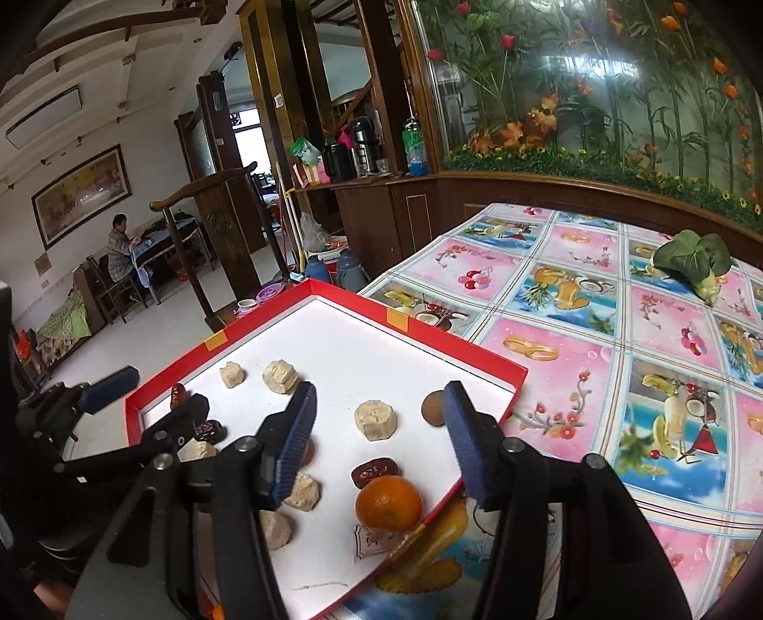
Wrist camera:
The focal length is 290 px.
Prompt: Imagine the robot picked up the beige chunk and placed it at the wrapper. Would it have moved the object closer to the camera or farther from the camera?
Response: closer

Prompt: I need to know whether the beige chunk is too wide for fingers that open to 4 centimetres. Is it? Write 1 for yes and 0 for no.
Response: 0

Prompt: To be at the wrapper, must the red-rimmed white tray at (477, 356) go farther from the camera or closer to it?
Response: closer

